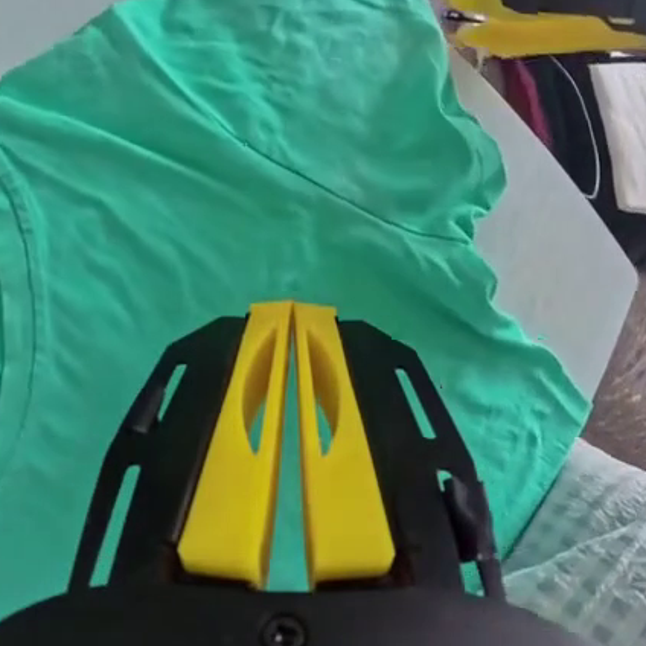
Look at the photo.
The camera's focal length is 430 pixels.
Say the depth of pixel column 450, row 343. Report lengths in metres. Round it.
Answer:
0.26 m
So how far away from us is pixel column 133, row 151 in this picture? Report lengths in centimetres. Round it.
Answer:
18 cm
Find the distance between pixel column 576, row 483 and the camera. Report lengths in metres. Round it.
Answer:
0.33 m
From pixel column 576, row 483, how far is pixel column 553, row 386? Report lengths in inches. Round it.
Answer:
4 in
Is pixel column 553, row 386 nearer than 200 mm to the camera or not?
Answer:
no
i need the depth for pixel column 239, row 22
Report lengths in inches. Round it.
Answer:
7 in
